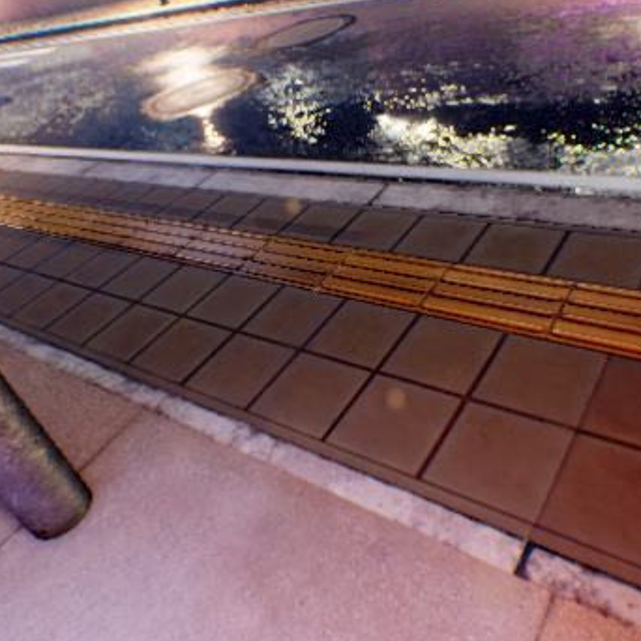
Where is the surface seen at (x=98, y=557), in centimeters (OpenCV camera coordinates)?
(-65, 69, 182)

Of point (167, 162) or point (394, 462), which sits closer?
point (394, 462)

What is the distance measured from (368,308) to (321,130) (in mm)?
2804

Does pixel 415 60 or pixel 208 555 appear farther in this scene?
pixel 415 60

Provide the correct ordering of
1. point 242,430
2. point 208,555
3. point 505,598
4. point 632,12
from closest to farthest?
point 505,598 → point 208,555 → point 242,430 → point 632,12

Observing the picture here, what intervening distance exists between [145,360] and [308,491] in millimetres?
1067

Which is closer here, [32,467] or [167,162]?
[32,467]

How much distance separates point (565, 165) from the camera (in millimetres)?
3306

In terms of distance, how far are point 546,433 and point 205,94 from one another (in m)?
6.00

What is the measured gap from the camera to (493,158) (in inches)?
142

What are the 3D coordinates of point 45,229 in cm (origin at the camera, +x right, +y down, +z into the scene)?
(-180, -61, 398)

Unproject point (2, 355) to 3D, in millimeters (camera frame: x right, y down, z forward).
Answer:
(-1490, 155, 2878)

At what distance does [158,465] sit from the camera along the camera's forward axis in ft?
6.70

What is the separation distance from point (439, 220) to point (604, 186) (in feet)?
3.18

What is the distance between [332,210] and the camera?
124 inches

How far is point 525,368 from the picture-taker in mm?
1934

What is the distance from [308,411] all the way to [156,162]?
3.84 meters

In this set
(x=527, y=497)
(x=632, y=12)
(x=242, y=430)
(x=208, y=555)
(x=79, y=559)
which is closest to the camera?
(x=527, y=497)

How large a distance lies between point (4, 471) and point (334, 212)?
196 centimetres

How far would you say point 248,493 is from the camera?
6.07 feet

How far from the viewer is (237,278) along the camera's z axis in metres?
2.86

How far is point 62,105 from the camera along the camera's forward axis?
810cm

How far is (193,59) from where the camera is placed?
8.39 metres
